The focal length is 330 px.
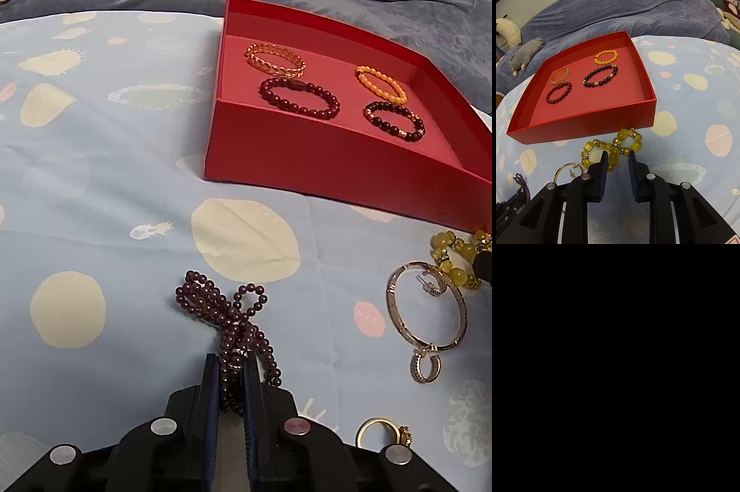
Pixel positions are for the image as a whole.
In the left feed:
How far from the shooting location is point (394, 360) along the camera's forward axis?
0.140 metres

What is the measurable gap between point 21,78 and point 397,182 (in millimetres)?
293

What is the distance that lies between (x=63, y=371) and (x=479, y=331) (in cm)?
22.2

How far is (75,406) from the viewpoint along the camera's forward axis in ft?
0.329

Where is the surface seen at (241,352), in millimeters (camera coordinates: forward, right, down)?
(123, -1, 41)

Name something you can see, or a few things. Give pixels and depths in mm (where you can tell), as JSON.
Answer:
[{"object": "spotted cloth", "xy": [15, 230], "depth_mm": 134}, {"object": "red tray", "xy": [359, 182], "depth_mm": 173}, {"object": "dark garnet bead strand", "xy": [227, 324]}]

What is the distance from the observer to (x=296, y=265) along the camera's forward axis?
0.516 feet

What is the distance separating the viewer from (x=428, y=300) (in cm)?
16.5

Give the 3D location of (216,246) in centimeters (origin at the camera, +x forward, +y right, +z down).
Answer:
(15.3, -1.3, 0.0)

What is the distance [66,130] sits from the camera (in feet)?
0.572

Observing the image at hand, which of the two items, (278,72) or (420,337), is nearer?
(420,337)

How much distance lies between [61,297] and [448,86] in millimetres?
387

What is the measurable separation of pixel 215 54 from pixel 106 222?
213mm

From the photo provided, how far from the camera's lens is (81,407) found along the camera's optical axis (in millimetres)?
101

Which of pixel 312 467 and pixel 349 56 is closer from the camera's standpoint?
pixel 312 467

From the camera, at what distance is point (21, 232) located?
0.134 meters

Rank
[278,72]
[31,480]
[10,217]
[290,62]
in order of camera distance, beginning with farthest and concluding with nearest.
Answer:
[290,62] > [278,72] > [10,217] > [31,480]

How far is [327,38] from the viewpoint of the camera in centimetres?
30.6
